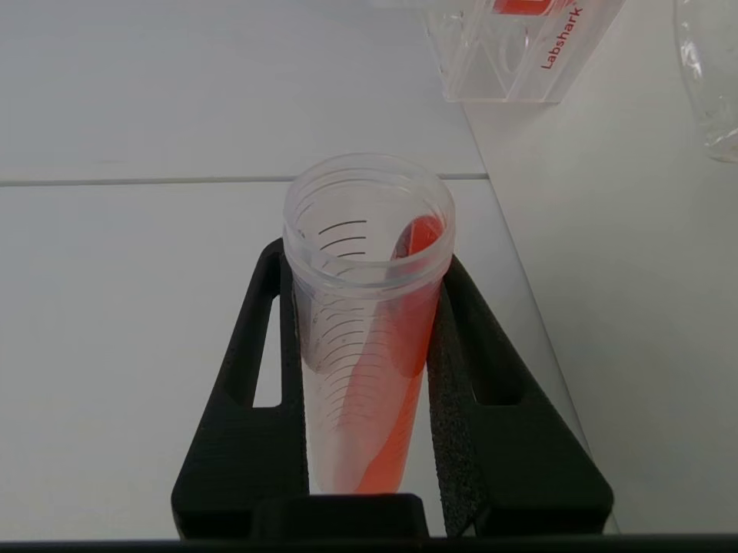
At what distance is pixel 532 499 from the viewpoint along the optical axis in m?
0.066

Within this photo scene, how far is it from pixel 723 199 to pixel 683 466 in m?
0.136

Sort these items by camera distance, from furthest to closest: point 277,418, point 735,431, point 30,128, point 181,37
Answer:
point 181,37
point 30,128
point 735,431
point 277,418

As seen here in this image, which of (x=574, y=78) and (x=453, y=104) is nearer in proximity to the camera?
(x=574, y=78)

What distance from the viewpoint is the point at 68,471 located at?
254 millimetres

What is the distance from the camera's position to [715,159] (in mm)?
237

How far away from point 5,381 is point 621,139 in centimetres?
37.6

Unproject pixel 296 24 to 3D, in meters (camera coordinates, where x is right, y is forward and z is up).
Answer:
(-0.071, 0.473, 0.245)

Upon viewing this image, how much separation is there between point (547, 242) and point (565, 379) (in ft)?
0.318

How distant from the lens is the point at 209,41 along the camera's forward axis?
432mm

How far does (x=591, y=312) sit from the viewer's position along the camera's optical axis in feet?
1.091

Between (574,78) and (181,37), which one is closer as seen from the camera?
(574,78)

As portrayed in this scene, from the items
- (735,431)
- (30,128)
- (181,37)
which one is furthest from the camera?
(181,37)

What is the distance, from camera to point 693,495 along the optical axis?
26.5 cm

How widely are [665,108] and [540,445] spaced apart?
0.247m

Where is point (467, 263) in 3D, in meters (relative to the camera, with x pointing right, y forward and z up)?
(0.072, 0.378, 0.010)

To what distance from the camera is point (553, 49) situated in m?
0.285

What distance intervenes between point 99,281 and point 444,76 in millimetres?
254

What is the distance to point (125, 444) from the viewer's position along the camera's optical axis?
0.877 ft

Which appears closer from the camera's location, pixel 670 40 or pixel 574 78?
pixel 670 40

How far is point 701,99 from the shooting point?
240 mm

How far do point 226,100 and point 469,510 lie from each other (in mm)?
399

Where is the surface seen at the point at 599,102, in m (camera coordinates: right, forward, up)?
(0.133, 0.301, 0.101)
